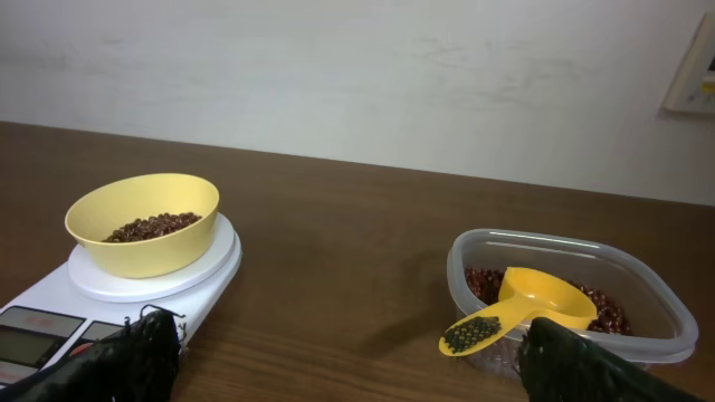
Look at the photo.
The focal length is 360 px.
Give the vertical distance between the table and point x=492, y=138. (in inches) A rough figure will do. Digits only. 3
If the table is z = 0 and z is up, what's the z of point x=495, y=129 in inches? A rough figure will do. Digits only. 3
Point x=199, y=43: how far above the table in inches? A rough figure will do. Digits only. 7
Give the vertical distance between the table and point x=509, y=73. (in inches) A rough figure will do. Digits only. 7
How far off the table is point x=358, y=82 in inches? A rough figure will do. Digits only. 5
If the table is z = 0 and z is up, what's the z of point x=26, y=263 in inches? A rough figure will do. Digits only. 0
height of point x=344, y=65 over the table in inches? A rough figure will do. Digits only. 6
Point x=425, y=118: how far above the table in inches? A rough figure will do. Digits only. 4
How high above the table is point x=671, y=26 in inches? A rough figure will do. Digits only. 10
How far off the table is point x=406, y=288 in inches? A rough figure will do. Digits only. 0
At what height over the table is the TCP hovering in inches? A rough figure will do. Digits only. 7
